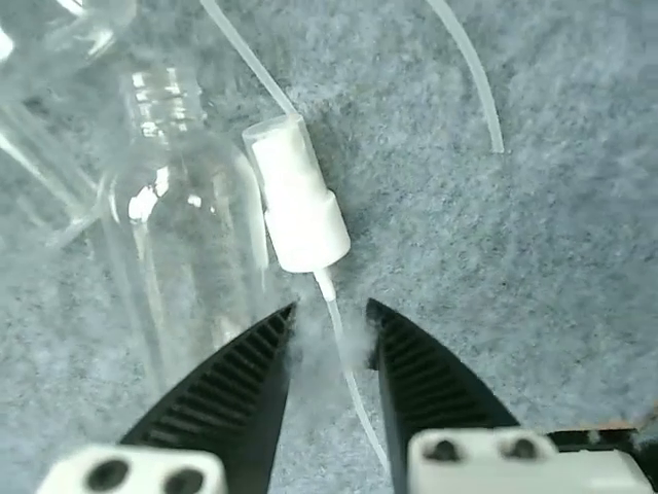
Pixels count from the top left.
- How far is the spot at (322, 68) from where the picture was taken? (in cm)
- 13.2 cm
- How far from the camera would you say the spot at (22, 205) is? (in cm)
- 15.2 cm
- How far away does the spot at (549, 254) sit from the point where this was shot? (in cm)
- 15.6 cm
